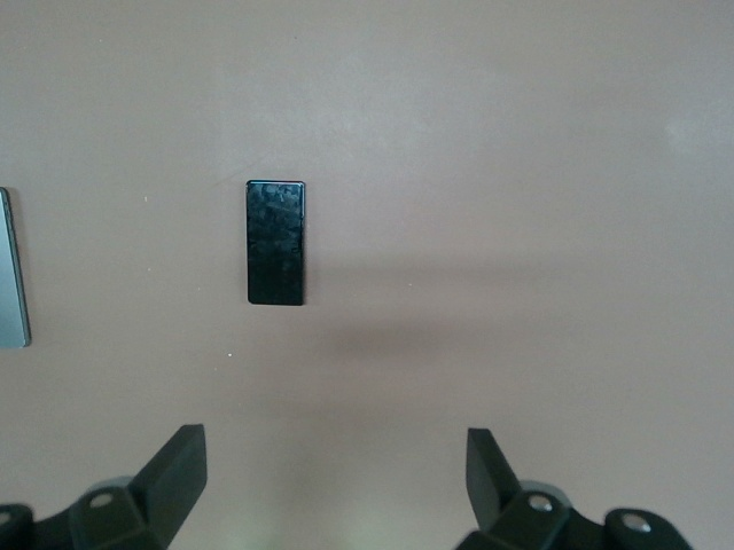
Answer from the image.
Query: Tell me how far into the scene the phone at (276, 203) sits, measured from the camera. Give it in centimetres. Tell me briefly.
Result: The phone at (276, 203) has a depth from the camera of 55.1 centimeters.
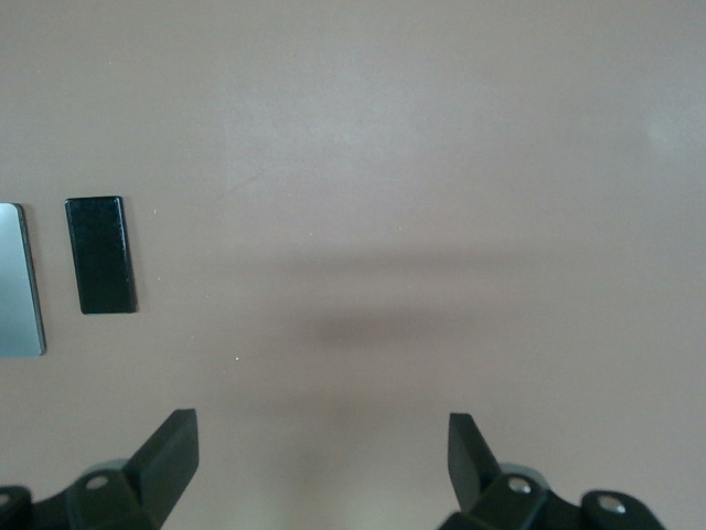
Query: Tell me how far into the scene the phone at (96, 218) sits, measured from the camera. Give it in centimetres. Tell me briefly.
Result: The phone at (96, 218) has a depth from the camera of 56.2 centimeters.
